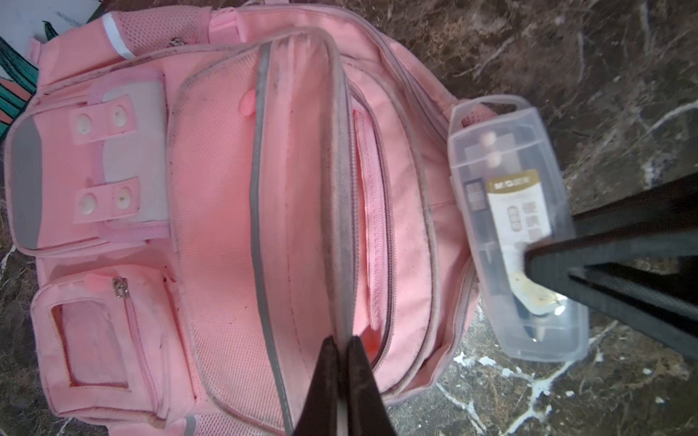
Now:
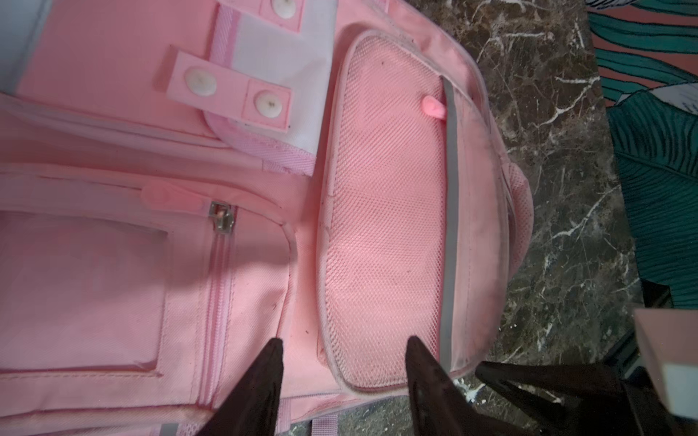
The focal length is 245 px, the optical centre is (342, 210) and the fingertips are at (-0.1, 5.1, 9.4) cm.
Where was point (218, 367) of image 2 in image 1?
[155, 387]
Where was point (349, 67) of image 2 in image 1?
[170, 134]
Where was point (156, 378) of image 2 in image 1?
[129, 392]
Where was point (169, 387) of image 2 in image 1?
[136, 399]
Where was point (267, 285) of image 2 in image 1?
[158, 330]
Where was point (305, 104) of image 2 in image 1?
[148, 183]
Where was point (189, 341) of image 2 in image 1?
[136, 370]
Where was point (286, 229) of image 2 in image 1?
[147, 288]
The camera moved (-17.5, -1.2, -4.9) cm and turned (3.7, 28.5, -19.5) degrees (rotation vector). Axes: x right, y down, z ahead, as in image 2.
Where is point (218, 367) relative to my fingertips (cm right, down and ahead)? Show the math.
In image 1: (155, 387)
Lens distortion: small
With the camera's turn undone = (155, 387) rotated by (-3.7, -28.5, 19.5) degrees = (-421, 442)
Parallax in x = -421 - 218 = -639 px
Pixels from centre = -421 - 342 = -763 px
Depth = (focal length · move right - pixels from centre · move ahead) / parallax = (245 · (-17.5) - (-763) · (-4.9)) / (-639) = (-4287.5 - 3738.7) / (-639) = -8026.2 / (-639) = 12.6 cm
Right of the camera ≈ -6.4 cm
Down from the camera ≈ 7.6 cm
Offset = (right, down, depth) - fingertips = (-6.4, 7.6, 12.6) - (-0.1, 5.1, 9.4) = (-6.3, 2.5, 3.2) cm
Between the fingers? no
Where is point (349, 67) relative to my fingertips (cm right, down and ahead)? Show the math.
In image 1: (170, 134)
Lens distortion: small
With the camera's turn undone = (170, 134) rotated by (-3.7, -28.5, 19.5) degrees = (-50, -14)
Parallax in x = -50 - 349 = -399 px
Pixels from centre = -50 - 342 = -392 px
Depth = (focal length · move right - pixels from centre · move ahead) / parallax = (245 · (-17.5) - (-392) · (-4.9)) / (-399) = (-4287.5 - 1920.8) / (-399) = -6208.3 / (-399) = 15.6 cm
Right of the camera ≈ 0.5 cm
Down from the camera ≈ -8.5 cm
Offset = (right, down, depth) - fingertips = (0.5, -8.5, 15.6) - (-0.1, 5.1, 9.4) = (0.6, -13.6, 6.2) cm
Between the fingers? no
